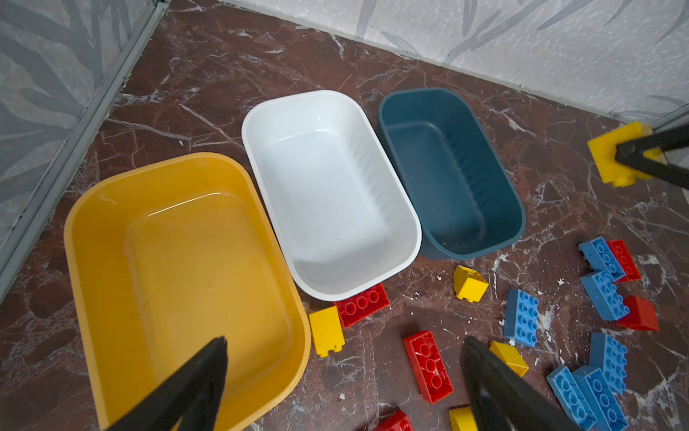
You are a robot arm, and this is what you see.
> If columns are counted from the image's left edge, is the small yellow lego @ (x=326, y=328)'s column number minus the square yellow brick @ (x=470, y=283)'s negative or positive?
Negative
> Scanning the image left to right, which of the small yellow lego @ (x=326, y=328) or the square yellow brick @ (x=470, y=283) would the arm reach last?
The square yellow brick
